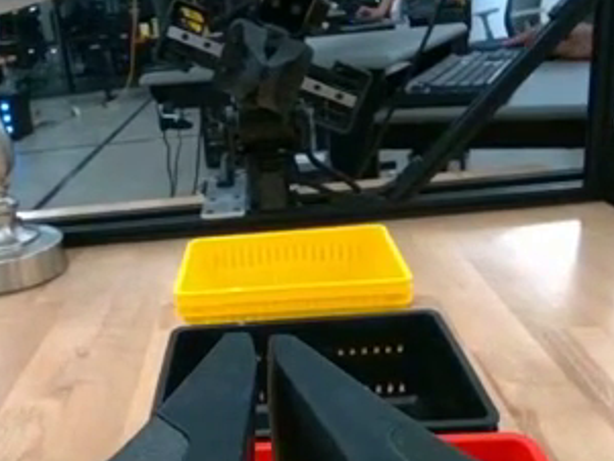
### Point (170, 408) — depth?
7.6 cm

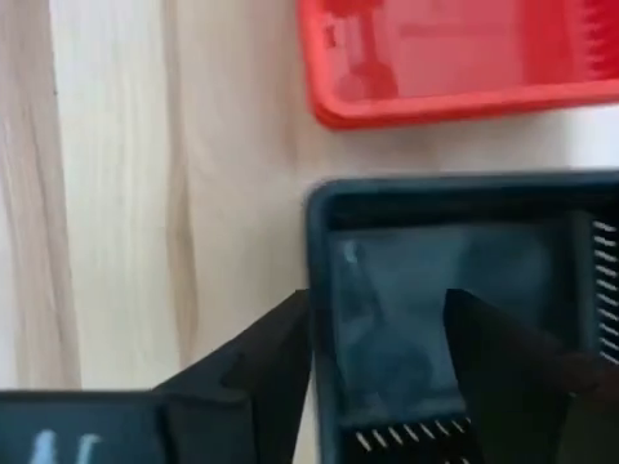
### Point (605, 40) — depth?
17.3 cm

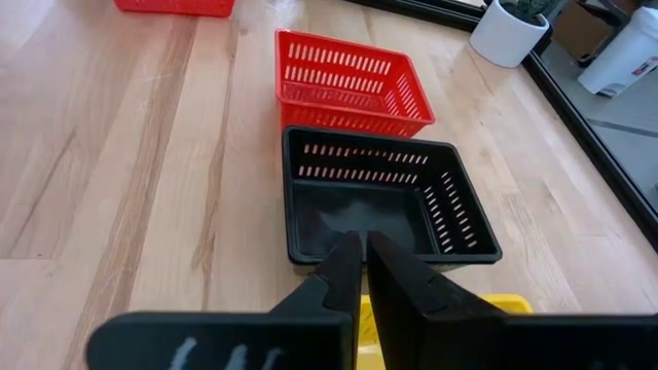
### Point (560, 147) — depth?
45.9 cm

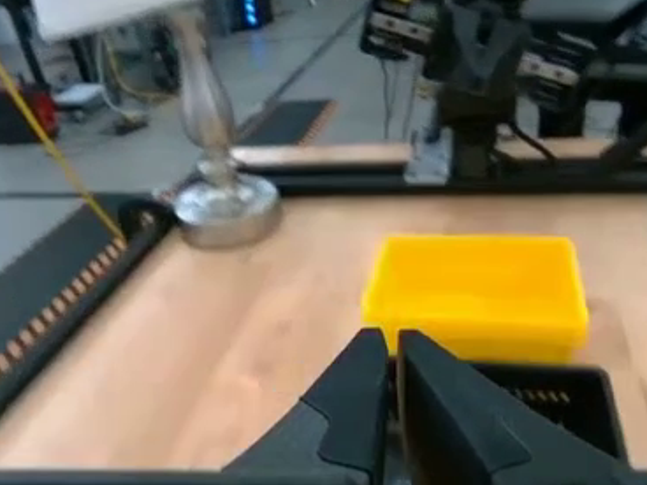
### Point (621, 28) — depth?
89.2 cm

